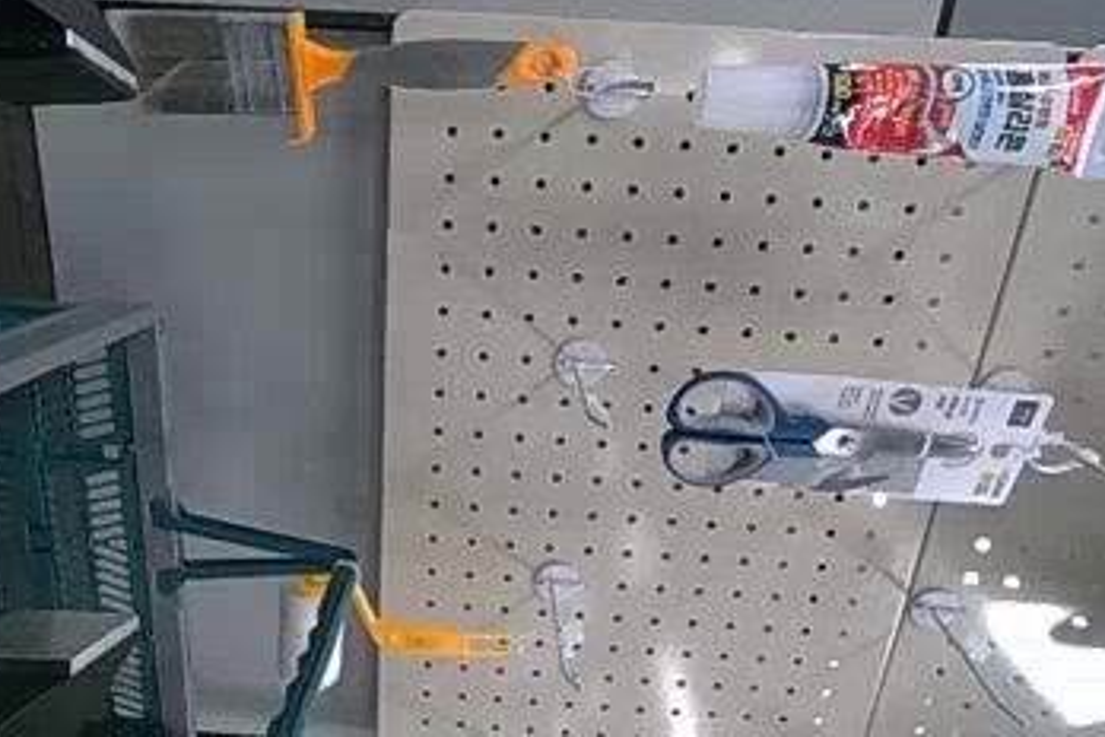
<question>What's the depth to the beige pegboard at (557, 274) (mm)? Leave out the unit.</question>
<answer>454</answer>
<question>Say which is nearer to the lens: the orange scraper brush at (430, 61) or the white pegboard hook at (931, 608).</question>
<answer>orange scraper brush</answer>
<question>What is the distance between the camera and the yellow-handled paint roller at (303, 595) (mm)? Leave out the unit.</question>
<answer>441</answer>
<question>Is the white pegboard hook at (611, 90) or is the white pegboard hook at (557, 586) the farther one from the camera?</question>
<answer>white pegboard hook at (557, 586)</answer>
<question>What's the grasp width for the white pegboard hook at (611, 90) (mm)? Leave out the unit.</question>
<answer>34</answer>
